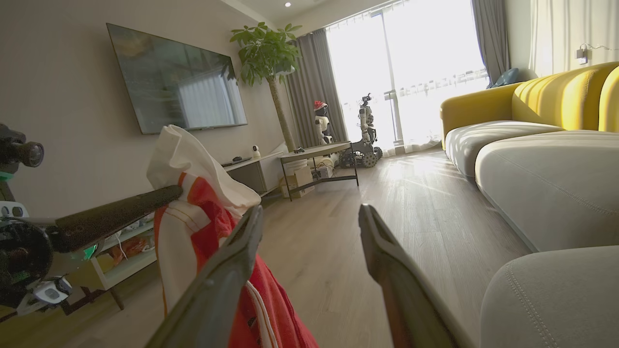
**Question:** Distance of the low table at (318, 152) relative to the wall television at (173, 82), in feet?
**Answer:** 4.4 ft

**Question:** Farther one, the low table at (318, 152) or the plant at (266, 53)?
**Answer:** the plant

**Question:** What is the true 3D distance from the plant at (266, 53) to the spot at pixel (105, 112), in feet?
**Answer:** 6.6 ft

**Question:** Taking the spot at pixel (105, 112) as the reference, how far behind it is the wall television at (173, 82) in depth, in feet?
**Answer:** 1.4 ft

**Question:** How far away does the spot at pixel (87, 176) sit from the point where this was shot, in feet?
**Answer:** 4.4 ft

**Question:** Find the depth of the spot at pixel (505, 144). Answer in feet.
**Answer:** 3.9 ft

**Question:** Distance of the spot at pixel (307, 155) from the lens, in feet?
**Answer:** 7.4 ft

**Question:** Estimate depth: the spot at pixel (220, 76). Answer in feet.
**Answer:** 7.9 ft

